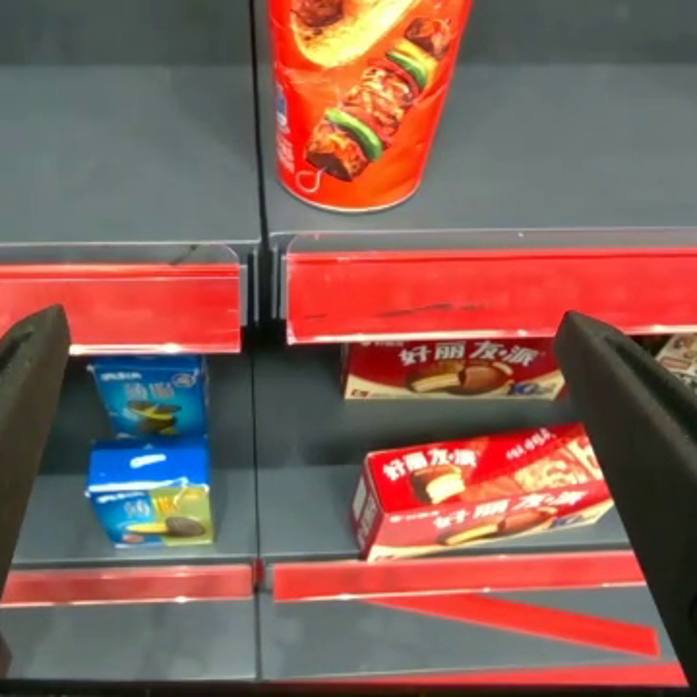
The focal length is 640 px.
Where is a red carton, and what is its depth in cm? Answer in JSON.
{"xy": [454, 494], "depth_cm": 51.1}
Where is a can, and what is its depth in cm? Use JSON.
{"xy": [363, 60], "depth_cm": 21.9}
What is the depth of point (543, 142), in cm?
29.8
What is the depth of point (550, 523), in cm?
57.0
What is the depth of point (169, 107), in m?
0.316
